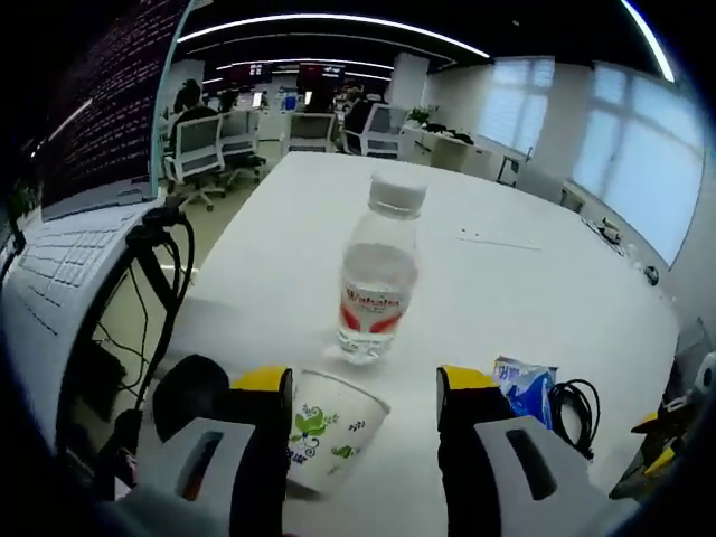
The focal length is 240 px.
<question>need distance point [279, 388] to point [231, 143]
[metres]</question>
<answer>About 2.72 m.</answer>
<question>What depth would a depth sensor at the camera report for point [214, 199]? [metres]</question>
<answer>Close to 1.97 m.</answer>
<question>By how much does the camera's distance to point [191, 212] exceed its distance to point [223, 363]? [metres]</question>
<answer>About 1.56 m further away.</answer>
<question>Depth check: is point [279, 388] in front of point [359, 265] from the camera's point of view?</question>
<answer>Yes.</answer>
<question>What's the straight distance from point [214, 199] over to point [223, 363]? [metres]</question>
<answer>It's about 2.37 m.</answer>
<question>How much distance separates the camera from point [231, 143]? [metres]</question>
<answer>About 1.98 m from the camera.</answer>
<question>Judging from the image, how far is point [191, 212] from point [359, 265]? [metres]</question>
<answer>~2.34 m</answer>
